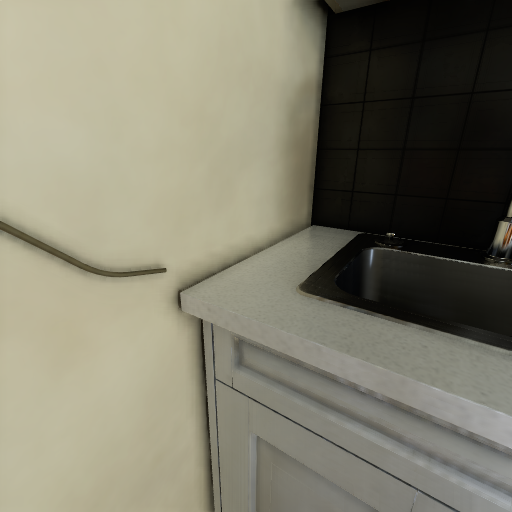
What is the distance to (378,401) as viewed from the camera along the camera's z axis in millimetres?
328

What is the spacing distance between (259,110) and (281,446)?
1.816 feet

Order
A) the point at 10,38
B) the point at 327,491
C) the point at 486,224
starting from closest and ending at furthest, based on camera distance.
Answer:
the point at 10,38 < the point at 327,491 < the point at 486,224

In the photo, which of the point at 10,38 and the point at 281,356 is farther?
the point at 281,356

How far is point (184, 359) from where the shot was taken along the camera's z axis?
451 millimetres

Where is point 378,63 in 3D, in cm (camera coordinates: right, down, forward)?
(26.4, -41.4, 60.3)

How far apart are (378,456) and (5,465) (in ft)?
1.30

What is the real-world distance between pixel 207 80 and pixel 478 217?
0.59m

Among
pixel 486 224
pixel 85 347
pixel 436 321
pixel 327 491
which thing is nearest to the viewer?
pixel 85 347

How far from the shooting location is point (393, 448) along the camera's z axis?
328 mm

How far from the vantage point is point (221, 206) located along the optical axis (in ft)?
1.49

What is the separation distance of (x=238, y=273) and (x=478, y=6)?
63.8 centimetres

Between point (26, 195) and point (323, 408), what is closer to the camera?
point (26, 195)

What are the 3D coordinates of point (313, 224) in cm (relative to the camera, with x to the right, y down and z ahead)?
(16.2, -8.9, 78.9)

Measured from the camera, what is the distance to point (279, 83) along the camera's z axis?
1.723 ft

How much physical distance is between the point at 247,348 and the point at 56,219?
0.29 meters

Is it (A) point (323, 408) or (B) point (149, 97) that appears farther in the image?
(A) point (323, 408)

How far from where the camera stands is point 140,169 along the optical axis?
0.32 metres

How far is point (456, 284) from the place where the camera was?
53.7 centimetres

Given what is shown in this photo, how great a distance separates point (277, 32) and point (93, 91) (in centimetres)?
37.6

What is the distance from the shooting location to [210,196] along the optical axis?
428 mm

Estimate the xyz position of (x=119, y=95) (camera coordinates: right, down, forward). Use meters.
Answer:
(-0.139, -0.164, 0.286)

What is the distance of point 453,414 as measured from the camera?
238mm
